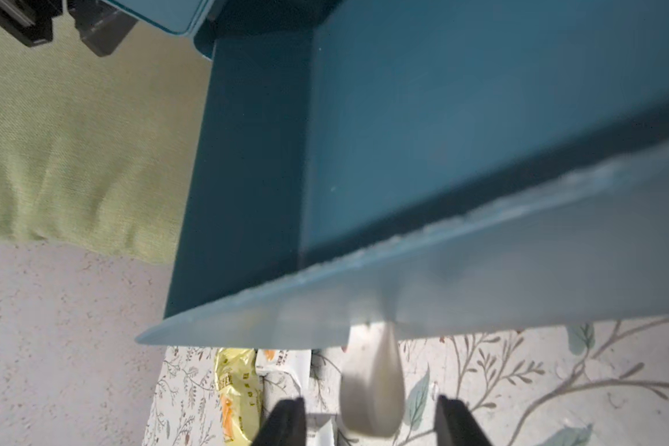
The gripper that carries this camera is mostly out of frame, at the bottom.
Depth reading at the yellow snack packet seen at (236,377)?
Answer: 12.7 inches
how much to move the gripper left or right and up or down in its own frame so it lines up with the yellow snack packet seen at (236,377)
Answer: 4.4 inches left, 7.0 inches down
